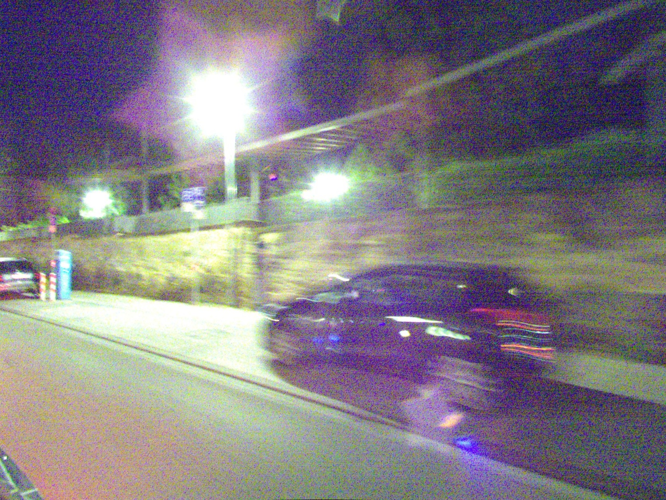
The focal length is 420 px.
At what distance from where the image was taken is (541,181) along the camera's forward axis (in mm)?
8834

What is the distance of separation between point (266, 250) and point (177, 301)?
16.6 ft

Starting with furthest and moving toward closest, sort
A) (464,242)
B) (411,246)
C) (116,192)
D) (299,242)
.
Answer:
(116,192), (299,242), (411,246), (464,242)

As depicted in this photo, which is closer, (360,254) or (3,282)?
(360,254)

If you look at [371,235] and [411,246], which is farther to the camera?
[371,235]

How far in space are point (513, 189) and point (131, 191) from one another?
101ft

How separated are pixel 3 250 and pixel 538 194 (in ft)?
90.8

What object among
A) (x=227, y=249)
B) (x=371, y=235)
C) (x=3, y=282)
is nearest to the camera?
(x=371, y=235)

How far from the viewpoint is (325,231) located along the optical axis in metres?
10.6

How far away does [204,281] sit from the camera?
44.4 ft

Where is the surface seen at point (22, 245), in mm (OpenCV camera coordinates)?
(-17050, -251, 22427)

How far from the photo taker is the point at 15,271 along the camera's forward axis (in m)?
15.1

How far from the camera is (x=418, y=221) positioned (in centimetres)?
896

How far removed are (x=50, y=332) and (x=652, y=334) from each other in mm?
11087

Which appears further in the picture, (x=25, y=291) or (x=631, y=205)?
(x=25, y=291)

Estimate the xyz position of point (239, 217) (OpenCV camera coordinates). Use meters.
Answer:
(-3.17, -1.06, 14.06)

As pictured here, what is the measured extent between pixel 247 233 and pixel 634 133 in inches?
378

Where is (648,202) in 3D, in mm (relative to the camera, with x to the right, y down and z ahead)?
(4865, -716, 6510)

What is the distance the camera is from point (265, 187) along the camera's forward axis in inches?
1157

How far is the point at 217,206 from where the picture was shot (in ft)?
49.0

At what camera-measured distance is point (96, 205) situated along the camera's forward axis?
29.0 meters

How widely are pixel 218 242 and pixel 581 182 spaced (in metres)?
10.1

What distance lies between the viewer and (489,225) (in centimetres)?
798
